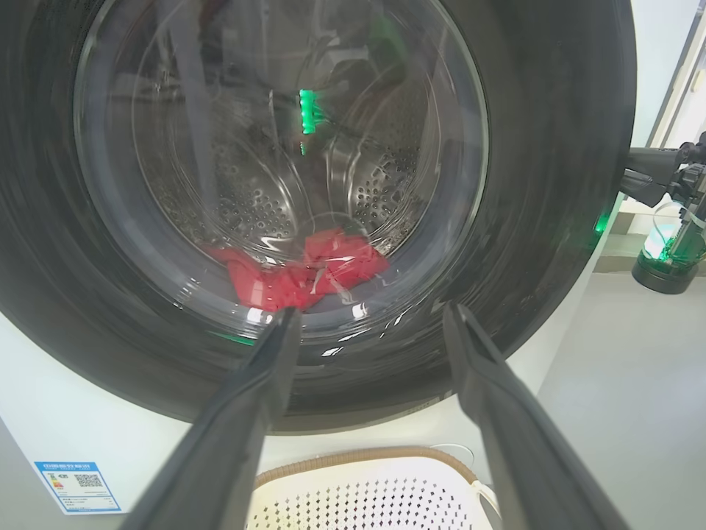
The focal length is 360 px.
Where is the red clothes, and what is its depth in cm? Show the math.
Pixel: (301, 276)
Endpoints: (232, 283), (385, 258)
Apparent span = √((385 − 232)² + (283 − 258)²) = 155 px
True span ≈ 16.0 cm
Depth = focal length × true span ÷ apparent span = 360 × 16.0 ÷ 155 = 37.2 cm
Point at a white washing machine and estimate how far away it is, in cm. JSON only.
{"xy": [11, 413], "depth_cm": 33.9}
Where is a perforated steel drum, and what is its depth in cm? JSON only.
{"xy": [255, 207], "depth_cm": 36.6}
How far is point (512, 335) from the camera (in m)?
0.320
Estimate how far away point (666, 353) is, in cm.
93.5
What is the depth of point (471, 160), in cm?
29.2
